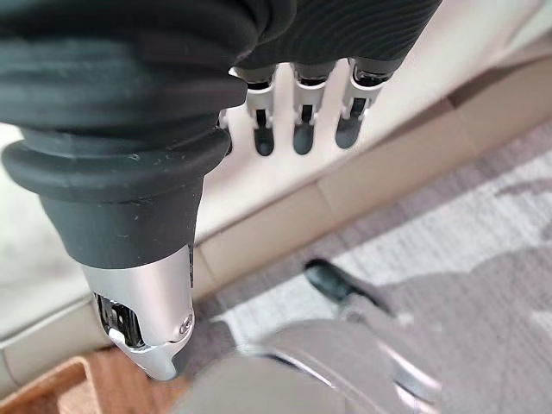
Operator: Please report the distance between the lens and the spot at pixel (x=373, y=284).
A: 27.1 centimetres
B: 5.8 centimetres
C: 12.5 centimetres
D: 58.9 centimetres
Robot: D
Operator: If I'm looking through this camera, how far away is the spot at pixel (x=397, y=170)?
A: 43.9 centimetres
B: 31.3 centimetres
Robot: A
Operator: Which would the camera see as farther away: the spot at pixel (x=275, y=326) or the spot at pixel (x=38, y=244)?
A: the spot at pixel (x=275, y=326)
B: the spot at pixel (x=38, y=244)
Robot: A
Operator: What's the z-distance of the spot at pixel (x=493, y=333) from the camera?
A: 31.3 centimetres
B: 52.0 centimetres
Robot: B
